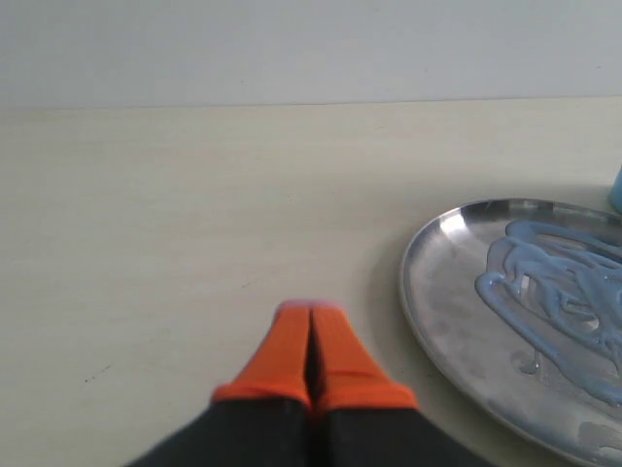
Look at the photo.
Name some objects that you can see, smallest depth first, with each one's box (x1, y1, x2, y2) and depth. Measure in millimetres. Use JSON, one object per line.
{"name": "round metal tray", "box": [400, 199, 622, 466], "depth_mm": 352}
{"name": "blue gel", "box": [475, 221, 622, 407], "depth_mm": 365}
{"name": "blue cup", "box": [609, 168, 622, 213], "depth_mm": 460}

